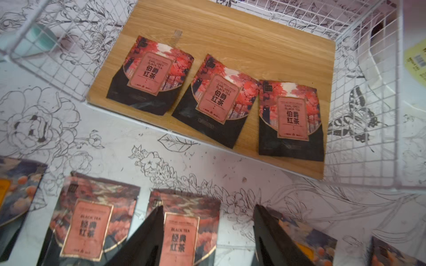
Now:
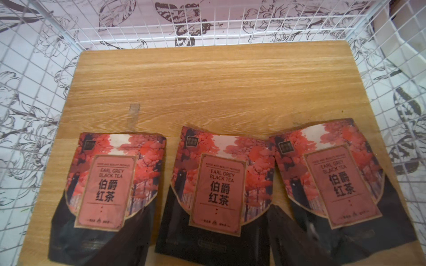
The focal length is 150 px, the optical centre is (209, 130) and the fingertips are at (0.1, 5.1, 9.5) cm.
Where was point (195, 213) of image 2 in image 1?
[201, 103]
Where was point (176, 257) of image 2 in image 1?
[183, 123]
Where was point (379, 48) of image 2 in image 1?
[357, 58]
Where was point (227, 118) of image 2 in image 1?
[237, 61]
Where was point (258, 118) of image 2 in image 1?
[256, 68]
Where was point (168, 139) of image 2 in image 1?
[195, 60]
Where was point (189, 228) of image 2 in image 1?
[195, 110]
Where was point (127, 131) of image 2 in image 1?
[169, 45]
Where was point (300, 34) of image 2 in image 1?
[307, 27]
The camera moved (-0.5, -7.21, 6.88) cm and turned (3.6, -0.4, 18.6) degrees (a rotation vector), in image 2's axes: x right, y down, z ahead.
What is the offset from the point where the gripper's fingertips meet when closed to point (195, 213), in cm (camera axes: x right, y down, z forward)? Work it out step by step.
In image 1: (201, 103)
Lens distortion: small, but non-square pixels can throw off triangulation
Depth ≈ 11.2 cm
Right of the camera ≈ -1.0 cm
Down from the camera ≈ 5.8 cm
From the fingertips = (right, down, depth) - fingertips = (-1.0, 5.8, 11.2) - (0.1, 5.1, 9.5) = (-1.1, 0.7, 1.7) cm
If I closed now, would that point be between the fingertips? maybe
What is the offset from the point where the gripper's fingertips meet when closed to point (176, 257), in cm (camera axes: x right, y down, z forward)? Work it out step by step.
In image 1: (183, 123)
Lens distortion: small
With the camera's turn undone = (183, 123) rotated by (-3.6, 0.4, -18.6) degrees = (185, 141)
Parallax in y = 141 - 257 = -116 px
Pixels from centre = 141 - 130 = 11 px
Depth = (focal length * move down - pixels from centre * move ahead) / parallax = (150 * (-7.21) - 11 * 6.88) / (-116) = (-1081.5 - 75.68) / (-116) = -1157.18 / (-116) = 10.0 cm
Right of the camera ≈ -2.2 cm
Down from the camera ≈ 7.9 cm
From the fingertips = (right, down, depth) - fingertips = (-2.2, 7.9, 10.0) - (0.1, 5.1, 9.5) = (-2.3, 2.8, 0.5) cm
If I closed now, would that point be between the fingertips? no
